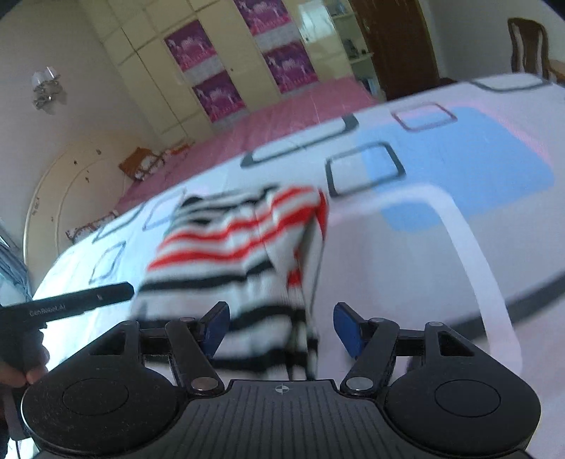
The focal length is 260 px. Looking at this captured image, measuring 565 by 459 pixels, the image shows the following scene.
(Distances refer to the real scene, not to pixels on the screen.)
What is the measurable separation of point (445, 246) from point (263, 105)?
8.141 feet

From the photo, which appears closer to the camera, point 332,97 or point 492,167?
point 492,167

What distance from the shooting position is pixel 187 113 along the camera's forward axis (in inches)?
89.95

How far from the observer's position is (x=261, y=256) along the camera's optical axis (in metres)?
0.230

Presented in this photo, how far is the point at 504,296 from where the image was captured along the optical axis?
0.150m

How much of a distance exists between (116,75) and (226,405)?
9.695ft

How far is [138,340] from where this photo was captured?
7.1cm

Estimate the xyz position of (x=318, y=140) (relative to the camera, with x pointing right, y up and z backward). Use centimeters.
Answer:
(6.7, 19.6, -47.2)

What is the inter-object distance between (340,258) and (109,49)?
2.991m

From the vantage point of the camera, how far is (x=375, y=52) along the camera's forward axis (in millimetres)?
2185

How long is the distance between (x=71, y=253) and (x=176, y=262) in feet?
2.676

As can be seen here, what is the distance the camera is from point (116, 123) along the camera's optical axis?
1.808 metres

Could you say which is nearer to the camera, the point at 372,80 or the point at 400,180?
the point at 400,180

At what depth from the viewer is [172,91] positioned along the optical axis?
6.917ft

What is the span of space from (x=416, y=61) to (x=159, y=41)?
2751mm

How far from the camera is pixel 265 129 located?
1.395 m

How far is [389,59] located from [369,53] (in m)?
0.358

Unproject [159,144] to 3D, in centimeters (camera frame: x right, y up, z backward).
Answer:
(-126.9, 101.2, -235.5)

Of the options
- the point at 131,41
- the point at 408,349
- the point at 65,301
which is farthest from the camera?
the point at 131,41

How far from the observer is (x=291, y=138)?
20.84 inches

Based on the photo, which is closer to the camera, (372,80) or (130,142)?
(130,142)

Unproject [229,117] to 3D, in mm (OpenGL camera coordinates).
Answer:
(-533, 1242, -2354)

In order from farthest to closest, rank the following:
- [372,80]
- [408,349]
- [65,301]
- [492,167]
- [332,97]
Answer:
[372,80] → [332,97] → [492,167] → [65,301] → [408,349]
